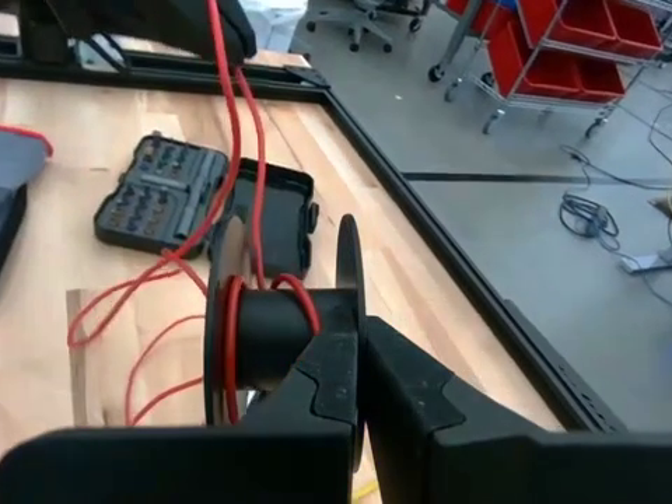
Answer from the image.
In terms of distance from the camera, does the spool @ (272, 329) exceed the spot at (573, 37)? no
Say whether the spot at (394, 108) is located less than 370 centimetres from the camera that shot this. yes
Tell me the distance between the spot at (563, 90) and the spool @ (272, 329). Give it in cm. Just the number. 343.0
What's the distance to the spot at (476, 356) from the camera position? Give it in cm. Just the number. 41.5
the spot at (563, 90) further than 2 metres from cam yes
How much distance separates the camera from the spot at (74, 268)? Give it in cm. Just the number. 34.5
